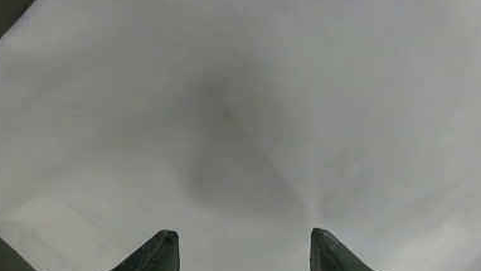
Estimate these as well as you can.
[INFO] distance, fingertips to the cloth at (388, 61) (centimetres): 6.7
